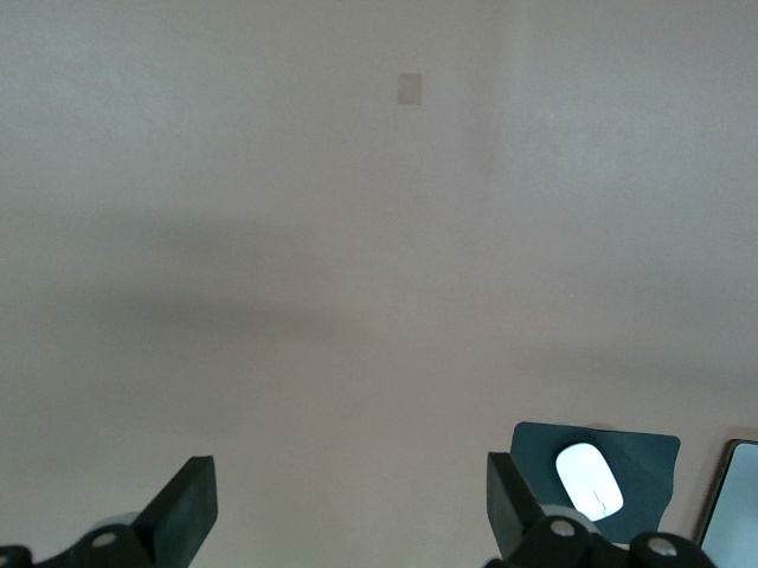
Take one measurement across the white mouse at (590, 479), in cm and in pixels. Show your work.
True size: about 5.6 cm
Edge pixels: (568, 491), (610, 470)
Size in the image = sqrt((610 - 568)^2 + (491 - 470)^2) = 47 px
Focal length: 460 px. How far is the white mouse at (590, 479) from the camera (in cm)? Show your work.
Distance = focal length * true size / size in the image = 460 * 5.6 / 47 = 54.8 cm
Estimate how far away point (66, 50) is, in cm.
44.9
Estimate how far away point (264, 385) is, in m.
0.537
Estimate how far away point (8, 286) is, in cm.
50.8
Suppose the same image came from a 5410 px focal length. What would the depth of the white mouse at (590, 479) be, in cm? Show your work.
Distance = focal length * true size / size in the image = 5410 * 5.6 / 47 = 644.6 cm
